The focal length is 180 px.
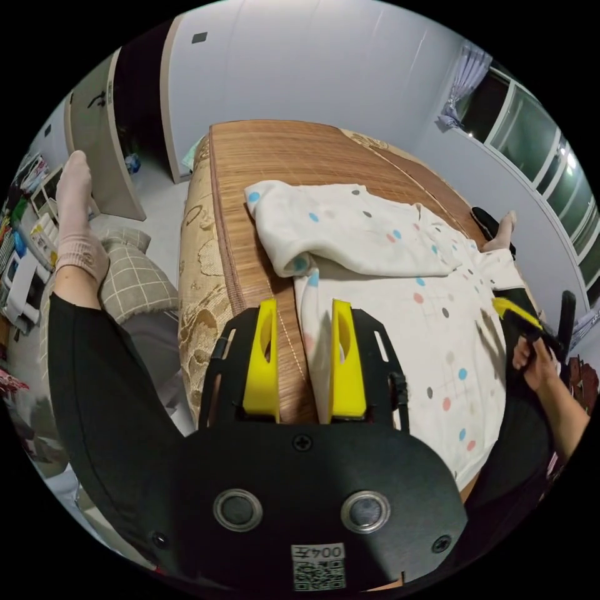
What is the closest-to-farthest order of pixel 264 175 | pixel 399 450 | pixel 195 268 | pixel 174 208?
pixel 399 450 → pixel 195 268 → pixel 264 175 → pixel 174 208

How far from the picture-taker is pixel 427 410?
0.597 feet

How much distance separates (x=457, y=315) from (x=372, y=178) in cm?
51.9

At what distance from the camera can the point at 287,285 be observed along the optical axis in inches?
9.44

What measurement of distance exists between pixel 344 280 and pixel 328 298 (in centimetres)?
4.4

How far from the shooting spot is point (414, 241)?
35.4cm

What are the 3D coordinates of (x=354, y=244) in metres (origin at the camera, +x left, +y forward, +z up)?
(-0.086, 0.288, 0.105)

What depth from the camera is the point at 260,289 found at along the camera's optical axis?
0.23 m

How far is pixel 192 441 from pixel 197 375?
0.606 feet

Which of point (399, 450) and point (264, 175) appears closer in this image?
point (399, 450)

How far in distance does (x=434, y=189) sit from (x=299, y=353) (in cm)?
111.4

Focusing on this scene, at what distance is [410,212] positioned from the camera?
42.5 centimetres

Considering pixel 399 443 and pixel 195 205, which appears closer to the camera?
pixel 399 443

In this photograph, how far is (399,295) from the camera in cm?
26.3

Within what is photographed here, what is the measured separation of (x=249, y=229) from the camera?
0.27m

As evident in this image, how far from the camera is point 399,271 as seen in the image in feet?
0.93

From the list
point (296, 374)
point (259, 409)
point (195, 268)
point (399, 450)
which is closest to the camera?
point (399, 450)

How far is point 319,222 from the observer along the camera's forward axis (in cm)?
29.1

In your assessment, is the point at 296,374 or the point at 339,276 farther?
the point at 339,276

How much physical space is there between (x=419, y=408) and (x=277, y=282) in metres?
0.26

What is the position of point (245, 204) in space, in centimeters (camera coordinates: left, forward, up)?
(11.5, 29.9, 19.6)

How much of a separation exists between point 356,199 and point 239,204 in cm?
27.4

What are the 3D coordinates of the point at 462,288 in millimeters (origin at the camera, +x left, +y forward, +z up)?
(-380, 320, 40)
